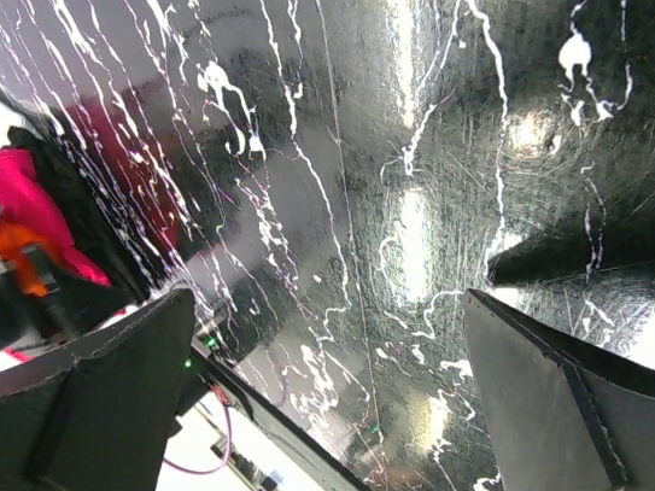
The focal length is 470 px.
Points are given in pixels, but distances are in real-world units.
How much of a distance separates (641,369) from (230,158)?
181 mm

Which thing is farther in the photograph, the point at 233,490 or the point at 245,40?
the point at 233,490

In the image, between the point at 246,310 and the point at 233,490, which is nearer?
the point at 246,310

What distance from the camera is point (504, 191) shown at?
122 mm

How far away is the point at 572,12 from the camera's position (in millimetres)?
86

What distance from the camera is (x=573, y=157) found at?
10.3 cm

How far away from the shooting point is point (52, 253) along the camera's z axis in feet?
1.527

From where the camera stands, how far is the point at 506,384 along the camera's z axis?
0.112 meters

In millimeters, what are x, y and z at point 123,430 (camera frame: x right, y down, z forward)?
(-43, 39, 100)

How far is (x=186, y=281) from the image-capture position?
43.7 cm

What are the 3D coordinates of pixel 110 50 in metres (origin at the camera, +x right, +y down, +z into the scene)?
(-0.112, -0.100, 0.239)

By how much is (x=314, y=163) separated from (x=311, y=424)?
0.328 metres

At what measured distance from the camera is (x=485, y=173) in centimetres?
12.3

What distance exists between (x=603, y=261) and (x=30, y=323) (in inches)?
18.12

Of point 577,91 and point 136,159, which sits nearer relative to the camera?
point 577,91

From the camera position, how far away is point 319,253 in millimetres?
217

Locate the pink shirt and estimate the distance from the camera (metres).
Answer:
[12,188], 0.452 metres

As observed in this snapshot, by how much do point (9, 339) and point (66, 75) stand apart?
0.244 meters
